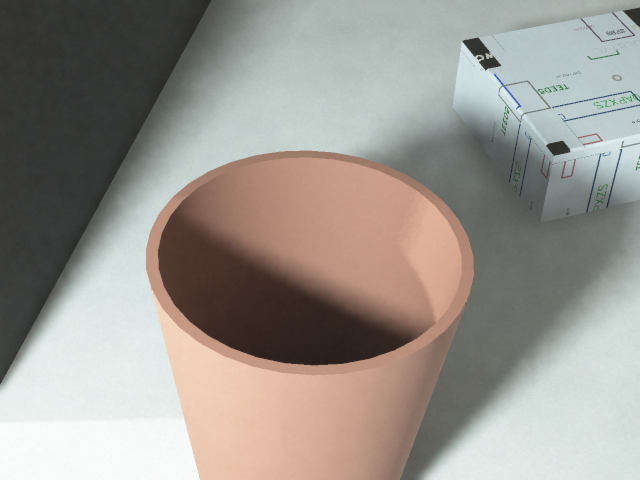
Question: How far into the scene is the surface at 153,78, counting from the camera? Answer in a sentence.
Answer: That's 512mm.

Question: In three-dimensional space, how far apart are the cup at pixel 306,300 and the surface at 265,468? Answer in a sentence.
Answer: I get 65mm.

Question: What depth would a depth sensor at the camera report for the surface at 27,134? Tell me briefly.
Answer: Roughly 394mm.

Question: Next, the distance between the surface at 27,134 and the surface at 621,278. Tell me briefly.
Answer: roughly 205mm

Question: Report the depth value at the cup at pixel 306,300. Answer in a sentence.
Answer: Its depth is about 385mm.

Question: What's the depth to the surface at 621,278? Tell me briefly.
Answer: Looks like 458mm.

Question: In this picture, how far from the camera is the surface at 365,371? Answer in a sentence.
Answer: The depth is 303mm.

